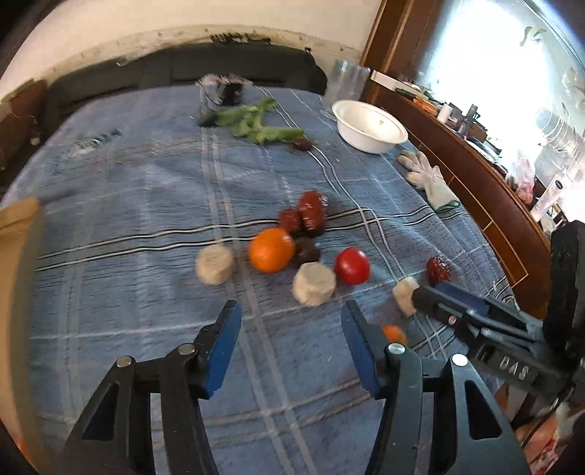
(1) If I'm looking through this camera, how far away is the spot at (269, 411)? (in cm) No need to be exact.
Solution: I'd say 12 centimetres.
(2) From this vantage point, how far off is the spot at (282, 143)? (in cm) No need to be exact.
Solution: Around 31 centimetres.
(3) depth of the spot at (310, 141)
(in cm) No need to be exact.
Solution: Looks like 32 centimetres.
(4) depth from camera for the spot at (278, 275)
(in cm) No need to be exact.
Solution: Somewhere near 18 centimetres.
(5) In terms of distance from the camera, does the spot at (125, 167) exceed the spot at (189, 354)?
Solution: Yes.
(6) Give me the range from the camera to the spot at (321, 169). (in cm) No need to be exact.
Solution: About 29 centimetres.
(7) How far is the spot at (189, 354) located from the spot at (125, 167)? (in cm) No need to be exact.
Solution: They're about 27 centimetres apart.
